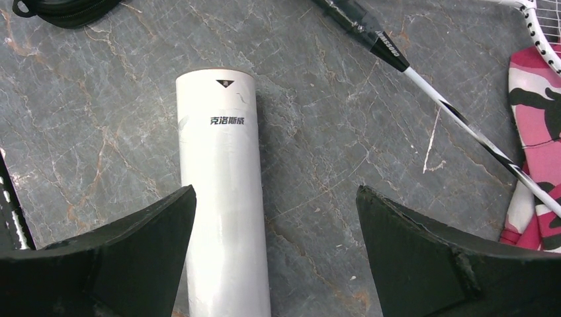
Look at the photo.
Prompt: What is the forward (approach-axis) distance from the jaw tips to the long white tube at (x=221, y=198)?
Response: ~3.0 centimetres

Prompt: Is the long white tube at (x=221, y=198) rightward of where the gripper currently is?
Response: No

